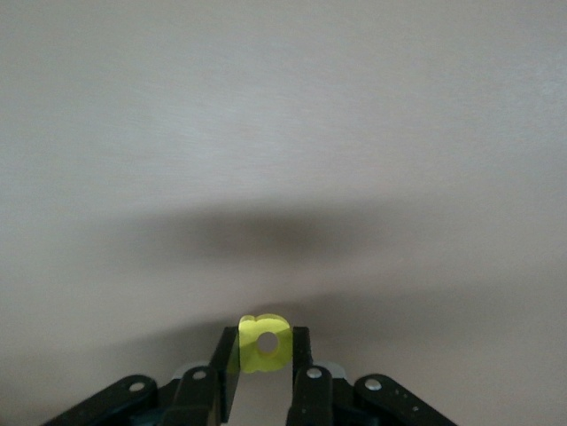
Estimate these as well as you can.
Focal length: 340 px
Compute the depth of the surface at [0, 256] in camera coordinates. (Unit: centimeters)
17.0 centimeters or so.
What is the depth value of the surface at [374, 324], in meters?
The camera is 0.190 meters from the surface at [374, 324].
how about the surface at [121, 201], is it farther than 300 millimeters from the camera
Nope
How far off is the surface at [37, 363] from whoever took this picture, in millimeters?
177 millimeters from the camera.
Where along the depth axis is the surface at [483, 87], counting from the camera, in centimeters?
It's about 18.2 centimeters away.
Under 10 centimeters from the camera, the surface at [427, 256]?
Nope
